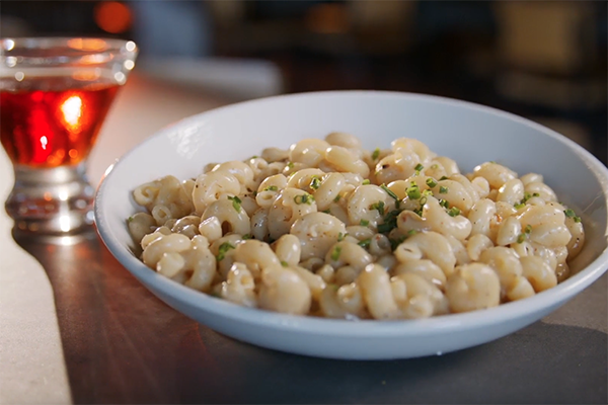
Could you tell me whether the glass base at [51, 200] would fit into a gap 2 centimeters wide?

No.

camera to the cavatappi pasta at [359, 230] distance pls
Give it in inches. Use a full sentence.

The distance from the camera to the cavatappi pasta at [359, 230] is 17.9 inches.

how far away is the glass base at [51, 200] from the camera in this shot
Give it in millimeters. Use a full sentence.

The camera is separated from the glass base at [51, 200] by 558 millimeters.

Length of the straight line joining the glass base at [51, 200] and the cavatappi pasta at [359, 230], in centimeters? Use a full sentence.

From the glass base at [51, 200] to the cavatappi pasta at [359, 230] it is 19.5 centimeters.

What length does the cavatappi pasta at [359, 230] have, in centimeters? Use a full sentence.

Tip to tip, the cavatappi pasta at [359, 230] measures about 20.6 centimeters.

